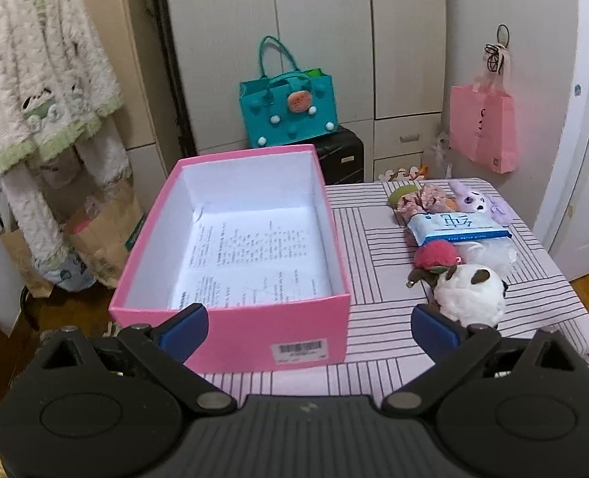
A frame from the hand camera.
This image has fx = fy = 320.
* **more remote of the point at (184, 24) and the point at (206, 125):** the point at (206, 125)
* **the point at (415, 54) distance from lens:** 107.0 cm
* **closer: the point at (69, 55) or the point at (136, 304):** the point at (136, 304)
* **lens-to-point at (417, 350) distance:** 30.7 cm
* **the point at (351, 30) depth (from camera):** 97.0 cm
